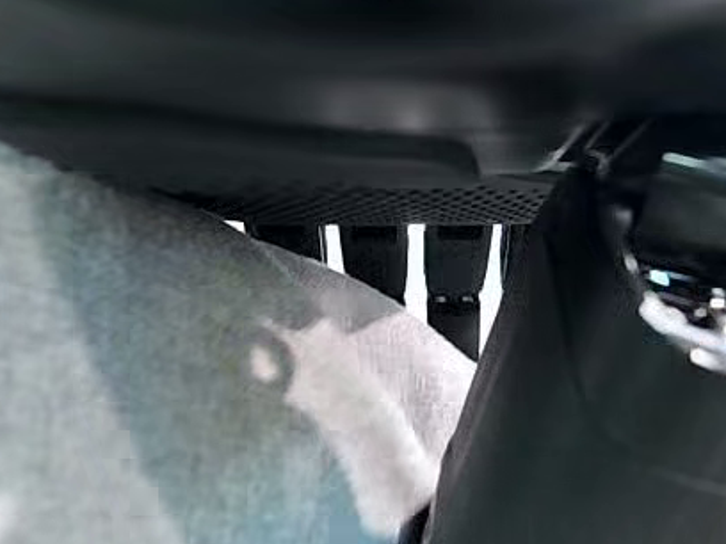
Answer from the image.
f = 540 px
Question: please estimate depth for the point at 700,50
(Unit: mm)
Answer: 47 mm

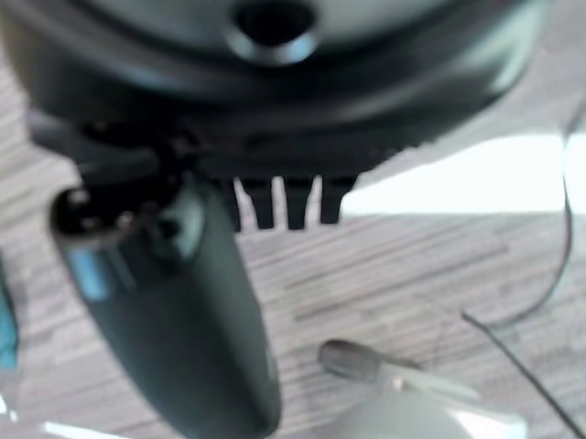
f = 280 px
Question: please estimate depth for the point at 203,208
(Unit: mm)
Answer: 63 mm

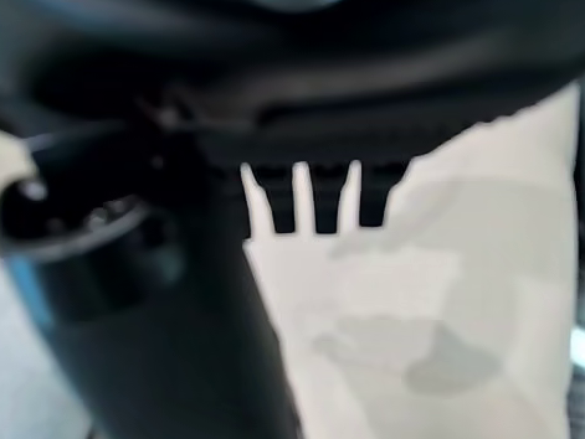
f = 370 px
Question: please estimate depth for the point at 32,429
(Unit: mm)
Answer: 310 mm

